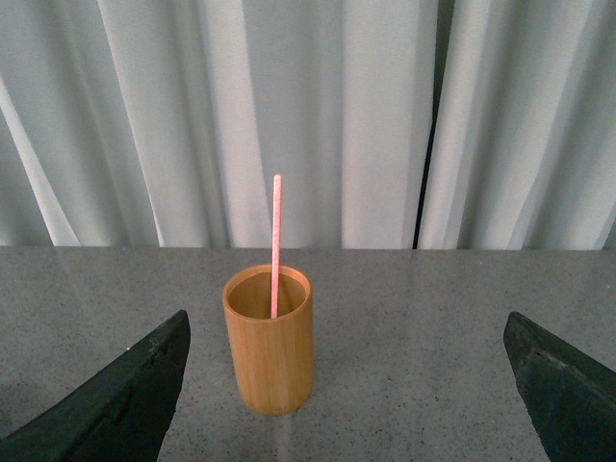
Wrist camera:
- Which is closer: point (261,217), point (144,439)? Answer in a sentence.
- Comparing point (261,217) and point (144,439), the smaller distance from the camera belongs to point (144,439).
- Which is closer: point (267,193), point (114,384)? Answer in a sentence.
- Comparing point (267,193) and point (114,384), the smaller distance from the camera belongs to point (114,384).
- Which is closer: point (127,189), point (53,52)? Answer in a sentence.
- Comparing point (127,189) and point (53,52), the smaller distance from the camera belongs to point (53,52).
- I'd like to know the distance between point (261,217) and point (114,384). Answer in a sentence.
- The segment joining point (261,217) and point (114,384) has a length of 560 mm.
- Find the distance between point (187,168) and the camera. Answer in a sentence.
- Point (187,168) lies at roughly 597 mm from the camera.
